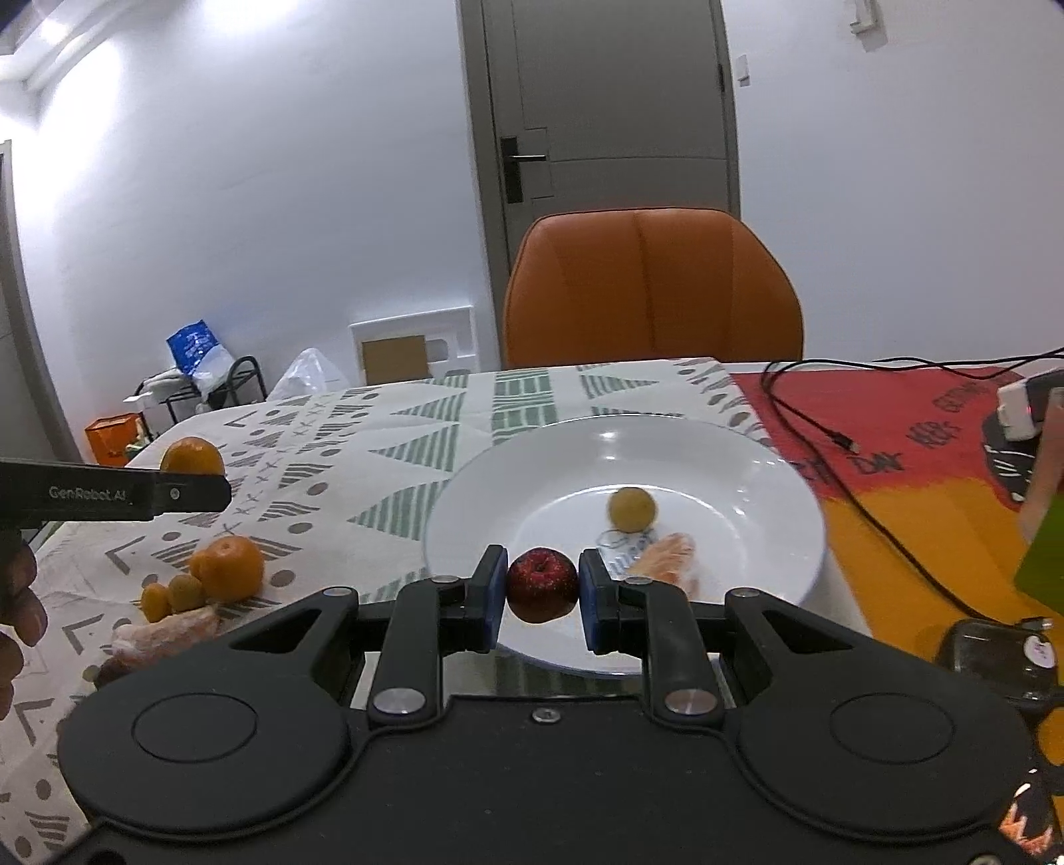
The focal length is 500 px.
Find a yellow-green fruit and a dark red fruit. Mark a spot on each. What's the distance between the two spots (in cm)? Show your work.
Yellow-green fruit: pixel (633, 509), depth ≈ 27.6 cm
Dark red fruit: pixel (540, 577), depth ≈ 12.1 cm
Difference in the image plane ≈ 5.0 cm
Depth difference = 27.6 - 12.1 = 15.5 cm
Straight-line distance = √(difference in the image plane² + depth difference²) = √(5.0² + 15.5²) = 16.3 cm
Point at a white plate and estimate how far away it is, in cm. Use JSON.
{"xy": [540, 488], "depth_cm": 31.5}
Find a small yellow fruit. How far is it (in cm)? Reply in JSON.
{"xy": [153, 599], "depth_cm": 23.3}
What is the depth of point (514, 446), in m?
0.324
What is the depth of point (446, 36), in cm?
125.0
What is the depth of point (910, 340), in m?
0.766
